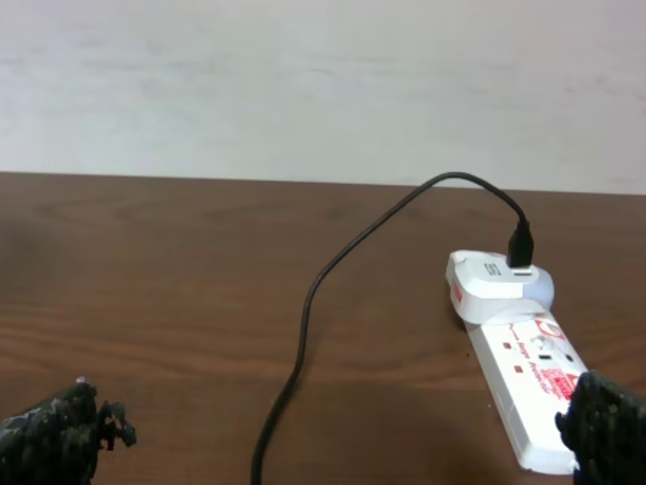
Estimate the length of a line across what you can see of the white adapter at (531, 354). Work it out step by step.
Actual span ≈ 6.5 cm
Edge pixels: (485, 374), (566, 340)
Span in the image = sqrt((566 - 485)^2 + (374 - 340)^2) = 88 px
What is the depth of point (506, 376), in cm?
30.3
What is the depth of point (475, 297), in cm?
33.6
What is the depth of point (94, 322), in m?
0.38
